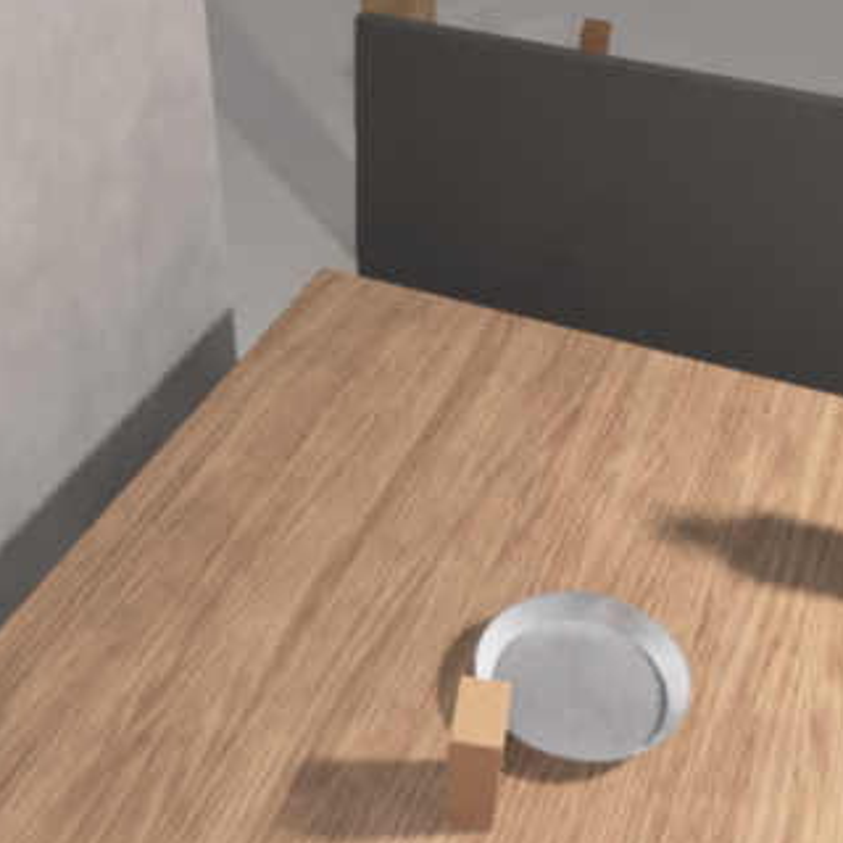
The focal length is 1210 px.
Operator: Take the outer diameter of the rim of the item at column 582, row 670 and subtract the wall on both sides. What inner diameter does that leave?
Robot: 0.140 m
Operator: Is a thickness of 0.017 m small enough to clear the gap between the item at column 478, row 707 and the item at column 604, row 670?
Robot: no
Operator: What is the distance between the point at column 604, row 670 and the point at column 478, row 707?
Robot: 0.157 m
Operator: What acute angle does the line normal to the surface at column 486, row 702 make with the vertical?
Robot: 0 degrees
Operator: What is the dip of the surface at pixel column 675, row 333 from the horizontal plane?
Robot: 90 degrees
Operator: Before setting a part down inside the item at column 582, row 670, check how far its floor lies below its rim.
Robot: 0.018 m
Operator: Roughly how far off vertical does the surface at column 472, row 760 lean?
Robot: 0 degrees
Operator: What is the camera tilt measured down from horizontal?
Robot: 39 degrees
